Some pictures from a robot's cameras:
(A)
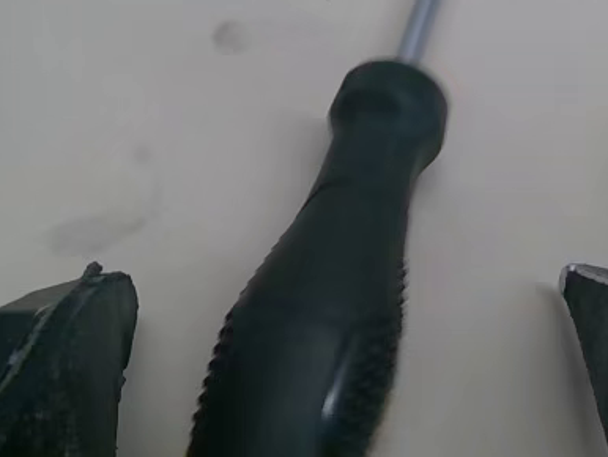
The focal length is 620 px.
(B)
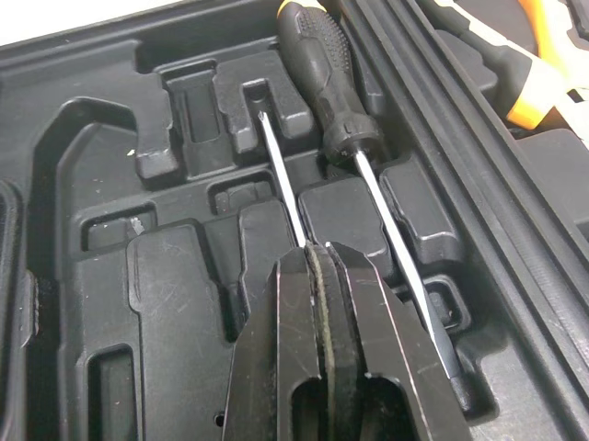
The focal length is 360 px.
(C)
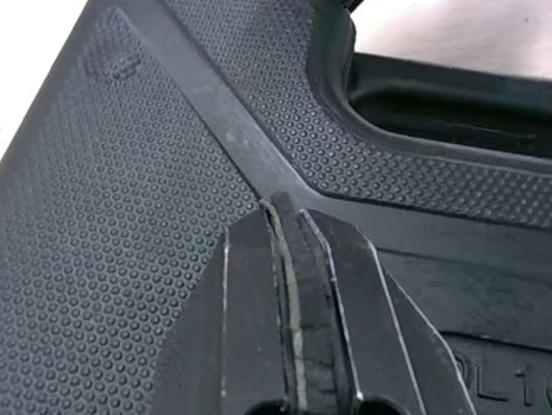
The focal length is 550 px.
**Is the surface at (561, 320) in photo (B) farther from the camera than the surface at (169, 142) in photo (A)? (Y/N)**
N.

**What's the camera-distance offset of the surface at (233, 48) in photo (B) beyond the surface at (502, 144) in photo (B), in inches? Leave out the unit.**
2.2

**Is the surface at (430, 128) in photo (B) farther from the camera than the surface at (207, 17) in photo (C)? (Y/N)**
N.

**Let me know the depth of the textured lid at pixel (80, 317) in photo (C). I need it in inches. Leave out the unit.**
4.2

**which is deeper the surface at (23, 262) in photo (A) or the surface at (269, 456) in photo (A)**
surface at (23, 262) in photo (A)

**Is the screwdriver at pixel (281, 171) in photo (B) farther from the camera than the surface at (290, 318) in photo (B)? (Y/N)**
Y.

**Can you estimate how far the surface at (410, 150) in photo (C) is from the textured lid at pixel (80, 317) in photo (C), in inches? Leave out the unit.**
3.1

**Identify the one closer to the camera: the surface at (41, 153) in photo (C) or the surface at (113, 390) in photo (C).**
surface at (113, 390) in photo (C)

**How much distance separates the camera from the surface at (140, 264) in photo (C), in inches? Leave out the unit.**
4.4

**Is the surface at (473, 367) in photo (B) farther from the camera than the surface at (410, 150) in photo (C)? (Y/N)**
N.

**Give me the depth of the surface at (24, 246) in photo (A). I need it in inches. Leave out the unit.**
4.3

